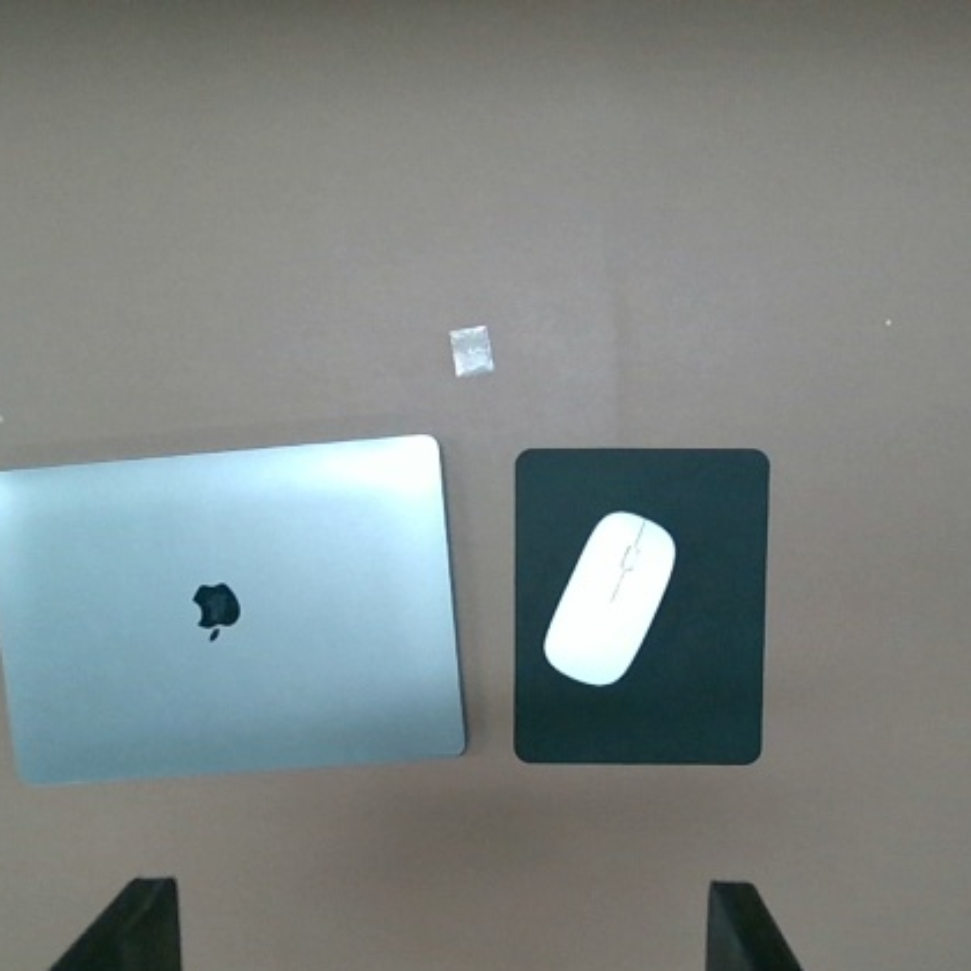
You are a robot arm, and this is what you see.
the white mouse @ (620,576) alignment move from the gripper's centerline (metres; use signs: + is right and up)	(+0.09, +0.02)
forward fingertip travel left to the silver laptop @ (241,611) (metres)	0.41
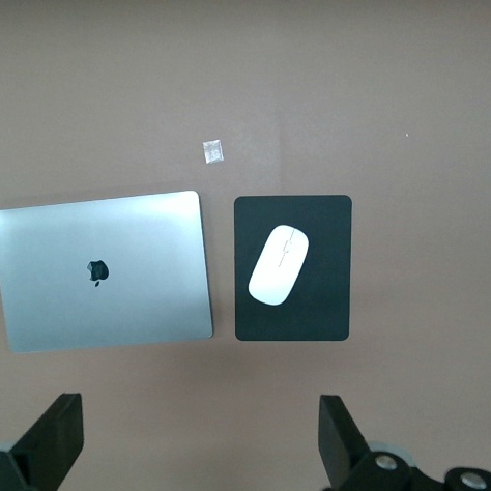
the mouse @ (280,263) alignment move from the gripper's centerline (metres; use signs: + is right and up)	(+0.08, +0.01)
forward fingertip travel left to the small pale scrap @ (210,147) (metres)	0.40
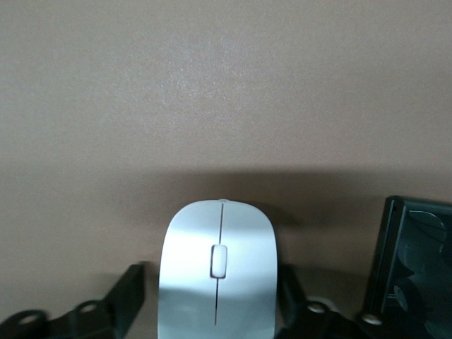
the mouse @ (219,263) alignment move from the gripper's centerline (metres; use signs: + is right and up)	(+0.01, +0.02)
